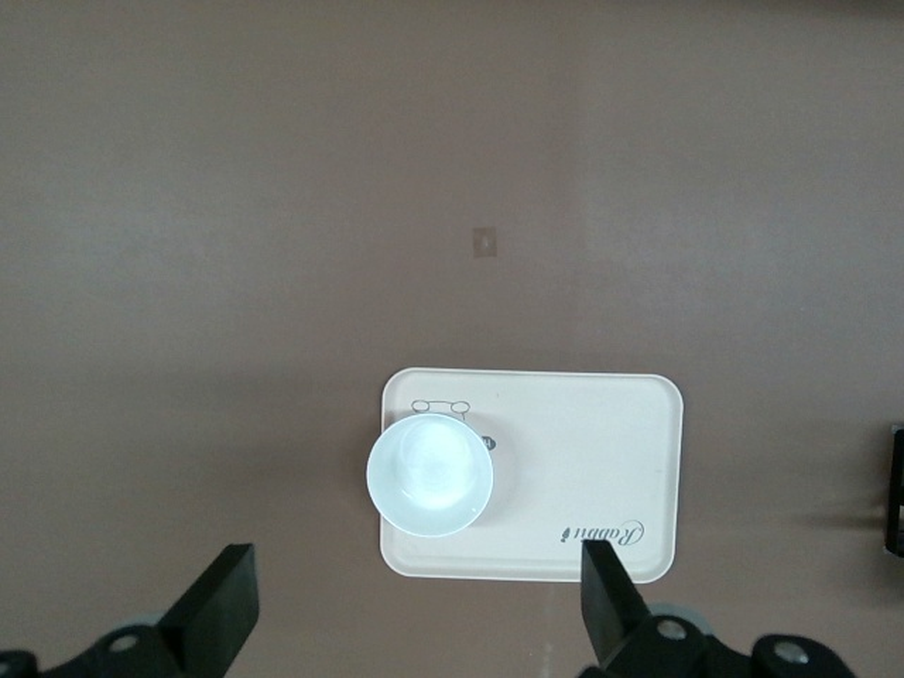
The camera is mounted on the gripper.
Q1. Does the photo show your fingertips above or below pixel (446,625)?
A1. above

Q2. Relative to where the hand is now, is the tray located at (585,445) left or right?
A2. right

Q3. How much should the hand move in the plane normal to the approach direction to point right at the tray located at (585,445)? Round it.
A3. right by 14 cm / down by 8 cm

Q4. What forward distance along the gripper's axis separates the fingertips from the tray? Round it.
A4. 40 cm

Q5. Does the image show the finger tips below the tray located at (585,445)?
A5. yes

